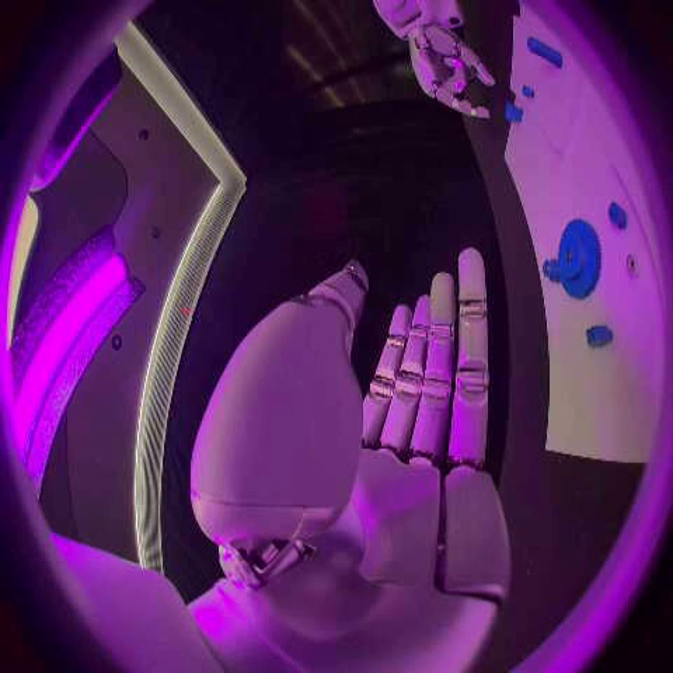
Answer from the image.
Between the spot at column 195, row 397 and the spot at column 226, row 175, which is at greater depth?
[A] the spot at column 226, row 175 [B] the spot at column 195, row 397
A
Between the spot at column 253, row 230 and the spot at column 230, row 206, which is at greater depth?
[A] the spot at column 253, row 230 [B] the spot at column 230, row 206
B
Between the spot at column 229, row 149 and the spot at column 192, row 178, which is at greater depth?
[A] the spot at column 192, row 178 [B] the spot at column 229, row 149
B
Along the viewing direction, how far away is the spot at column 342, row 244?
[A] 1.52 m [B] 0.18 m [C] 0.37 m [D] 0.75 m
D
